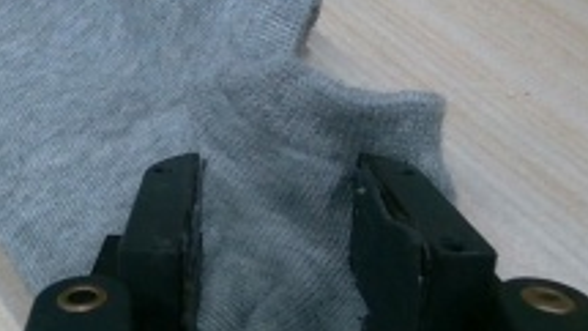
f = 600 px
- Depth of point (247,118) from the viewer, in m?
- About 0.100 m from the camera.
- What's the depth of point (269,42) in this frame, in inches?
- 4.1 in or so.
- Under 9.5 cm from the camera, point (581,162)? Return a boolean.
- False
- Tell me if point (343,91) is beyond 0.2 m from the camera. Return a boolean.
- False
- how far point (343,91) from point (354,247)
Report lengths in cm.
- Best guess: 2.4 cm.
